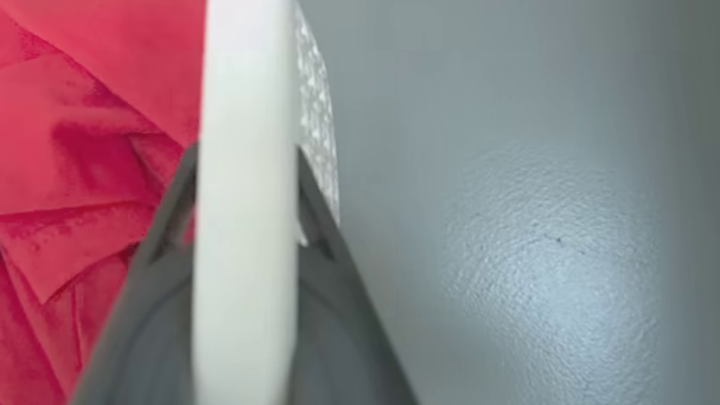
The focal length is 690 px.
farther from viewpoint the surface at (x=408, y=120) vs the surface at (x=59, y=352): The surface at (x=408, y=120)
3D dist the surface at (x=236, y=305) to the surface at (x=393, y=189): 16 cm
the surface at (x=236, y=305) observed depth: 7 cm
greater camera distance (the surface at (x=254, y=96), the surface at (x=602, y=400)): The surface at (x=602, y=400)
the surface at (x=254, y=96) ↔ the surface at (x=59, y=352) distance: 12 cm
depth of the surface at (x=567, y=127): 22 cm
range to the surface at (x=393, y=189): 23 cm
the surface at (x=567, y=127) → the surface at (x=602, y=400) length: 8 cm
